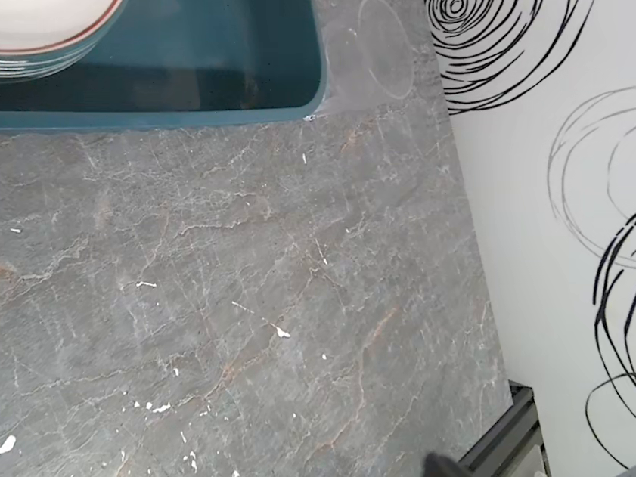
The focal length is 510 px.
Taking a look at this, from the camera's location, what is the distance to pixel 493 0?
0.753m

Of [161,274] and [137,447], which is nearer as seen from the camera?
[137,447]

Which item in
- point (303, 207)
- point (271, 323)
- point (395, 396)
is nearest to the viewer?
point (271, 323)

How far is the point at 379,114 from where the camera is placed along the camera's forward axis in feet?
1.941

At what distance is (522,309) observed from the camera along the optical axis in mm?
787

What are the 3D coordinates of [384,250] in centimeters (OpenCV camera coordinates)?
(6.3, 1.0, 56.1)

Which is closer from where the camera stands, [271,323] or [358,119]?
[271,323]

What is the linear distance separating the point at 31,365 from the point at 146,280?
8.7cm

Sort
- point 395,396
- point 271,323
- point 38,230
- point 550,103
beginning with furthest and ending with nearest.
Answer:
point 550,103, point 395,396, point 271,323, point 38,230

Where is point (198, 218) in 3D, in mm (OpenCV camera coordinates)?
(-88, -14, 362)

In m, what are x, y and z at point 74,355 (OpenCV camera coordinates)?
(-0.140, 0.064, 0.275)

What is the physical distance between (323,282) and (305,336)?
51 mm

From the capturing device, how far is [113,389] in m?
0.293

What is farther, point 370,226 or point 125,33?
point 370,226

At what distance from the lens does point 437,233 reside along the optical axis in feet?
2.161

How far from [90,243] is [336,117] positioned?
11.96 inches

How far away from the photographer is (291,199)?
1.480 ft

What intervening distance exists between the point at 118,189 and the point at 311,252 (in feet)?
0.653

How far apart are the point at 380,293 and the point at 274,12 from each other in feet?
0.914

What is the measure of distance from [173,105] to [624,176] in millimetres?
583

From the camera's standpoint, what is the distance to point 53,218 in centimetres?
27.2

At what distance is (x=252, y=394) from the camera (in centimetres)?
38.5

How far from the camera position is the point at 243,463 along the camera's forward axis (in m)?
0.370
